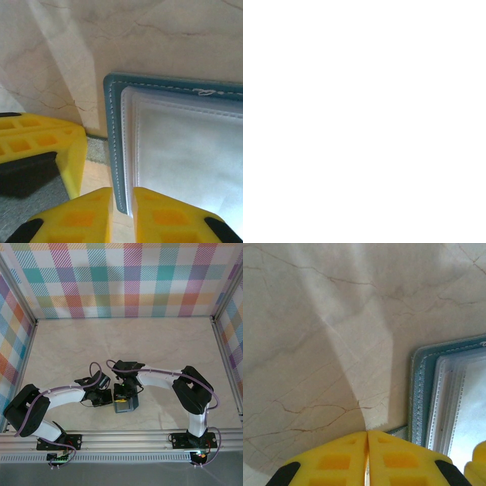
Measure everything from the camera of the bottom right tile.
How far left/right must the TCP travel to sit in line with the card holder at (420, 389)?
[A] left by 1.0 in [B] right by 1.0 in
B
From the fingertips, how far forward (along the gripper axis) is the card holder at (420, 389)?
0.3 in.
